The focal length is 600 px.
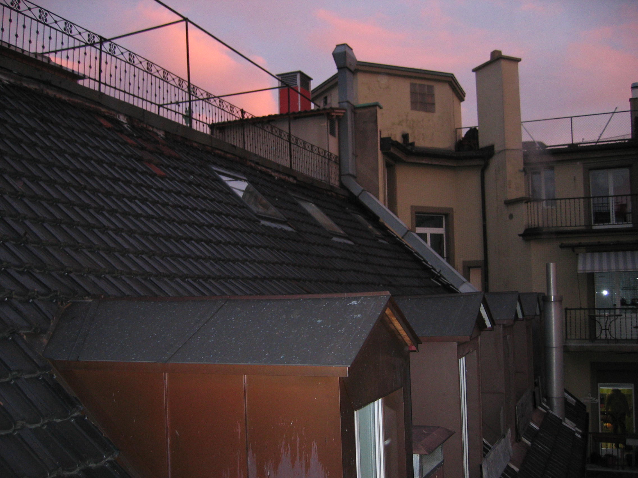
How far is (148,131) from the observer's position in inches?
332

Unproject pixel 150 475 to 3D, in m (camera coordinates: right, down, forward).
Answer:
(-0.82, 1.16, 2.93)

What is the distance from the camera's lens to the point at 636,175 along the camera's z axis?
20.5 m

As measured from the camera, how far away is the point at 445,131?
73.6 ft

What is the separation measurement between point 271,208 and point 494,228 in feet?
39.6

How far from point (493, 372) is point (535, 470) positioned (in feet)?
5.30

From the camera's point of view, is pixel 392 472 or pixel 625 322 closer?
pixel 392 472

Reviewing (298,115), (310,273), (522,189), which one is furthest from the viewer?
(522,189)

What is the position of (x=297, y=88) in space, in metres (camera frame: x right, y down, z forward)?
(-0.73, -5.09, 20.27)

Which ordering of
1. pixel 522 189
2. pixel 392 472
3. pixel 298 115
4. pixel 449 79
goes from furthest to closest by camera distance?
pixel 449 79 → pixel 522 189 → pixel 298 115 → pixel 392 472

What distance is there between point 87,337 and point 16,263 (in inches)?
35.9

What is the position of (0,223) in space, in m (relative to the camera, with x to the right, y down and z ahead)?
(-2.17, -0.11, 4.10)

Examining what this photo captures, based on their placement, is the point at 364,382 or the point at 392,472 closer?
the point at 364,382

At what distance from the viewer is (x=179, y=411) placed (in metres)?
2.86

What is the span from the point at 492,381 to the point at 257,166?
5.68 metres

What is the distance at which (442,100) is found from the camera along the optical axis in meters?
22.6

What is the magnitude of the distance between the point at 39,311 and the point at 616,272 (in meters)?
20.7

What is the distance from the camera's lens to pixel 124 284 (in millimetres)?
4457

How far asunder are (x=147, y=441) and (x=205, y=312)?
2.33ft

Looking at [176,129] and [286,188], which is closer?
[176,129]

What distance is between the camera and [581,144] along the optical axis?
21.0 m

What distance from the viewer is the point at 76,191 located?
17.4 feet

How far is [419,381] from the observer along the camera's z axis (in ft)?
18.4
